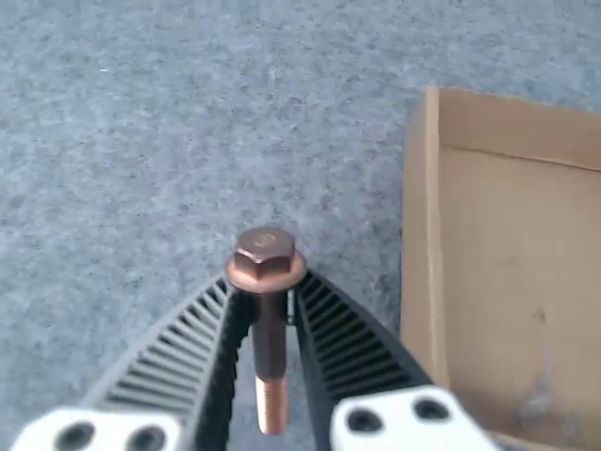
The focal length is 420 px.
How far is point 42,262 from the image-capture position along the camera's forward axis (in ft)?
0.608

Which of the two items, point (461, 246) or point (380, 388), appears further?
point (461, 246)

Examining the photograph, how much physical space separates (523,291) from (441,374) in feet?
0.283

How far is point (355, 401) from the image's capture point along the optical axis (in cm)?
7.3

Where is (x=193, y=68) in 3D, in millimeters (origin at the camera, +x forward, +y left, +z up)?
(244, 62, 91)

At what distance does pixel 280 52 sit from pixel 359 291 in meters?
0.153

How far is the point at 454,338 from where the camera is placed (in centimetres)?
18.4

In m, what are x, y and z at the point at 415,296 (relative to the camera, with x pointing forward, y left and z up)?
(0.168, -0.045, -0.027)

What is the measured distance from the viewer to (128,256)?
7.48 inches

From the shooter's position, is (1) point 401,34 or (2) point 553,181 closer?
(2) point 553,181

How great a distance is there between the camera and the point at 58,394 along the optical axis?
16.3 centimetres

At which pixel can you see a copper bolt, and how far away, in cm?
(268, 258), 9.8 cm

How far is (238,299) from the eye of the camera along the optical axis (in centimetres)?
10.4

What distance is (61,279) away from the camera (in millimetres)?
183

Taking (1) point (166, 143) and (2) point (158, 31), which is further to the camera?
(2) point (158, 31)

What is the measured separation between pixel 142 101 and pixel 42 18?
91mm

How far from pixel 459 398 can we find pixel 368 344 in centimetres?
10.8

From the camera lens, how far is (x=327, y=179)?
21.7 cm
